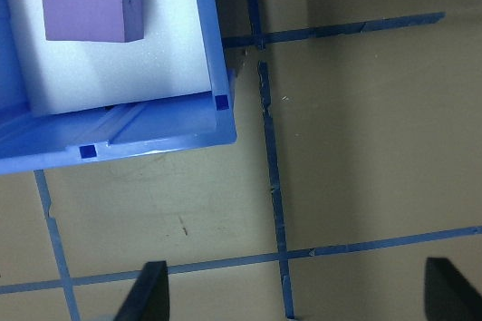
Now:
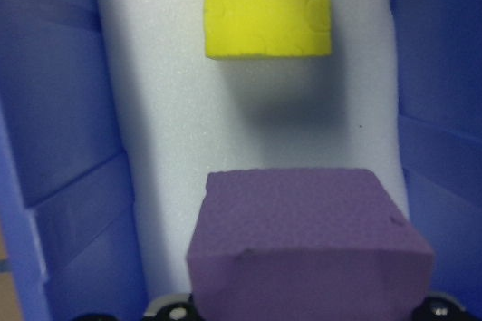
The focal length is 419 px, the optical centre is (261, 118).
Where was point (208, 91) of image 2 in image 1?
out of view
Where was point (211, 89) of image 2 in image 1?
out of view
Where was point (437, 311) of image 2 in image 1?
on the gripper
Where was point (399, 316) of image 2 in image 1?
on the gripper
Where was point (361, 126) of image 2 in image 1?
out of view
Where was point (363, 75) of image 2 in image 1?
out of view
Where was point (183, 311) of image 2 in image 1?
on the gripper
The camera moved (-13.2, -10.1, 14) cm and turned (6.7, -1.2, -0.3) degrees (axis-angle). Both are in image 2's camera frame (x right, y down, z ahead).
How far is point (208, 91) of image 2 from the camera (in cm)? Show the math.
Match in image 1: out of view, so can't triangulate
Estimated depth ≈ 22.9 cm
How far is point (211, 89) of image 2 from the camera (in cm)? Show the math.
Match in image 1: out of view, so can't triangulate
Estimated depth ≈ 22.9 cm
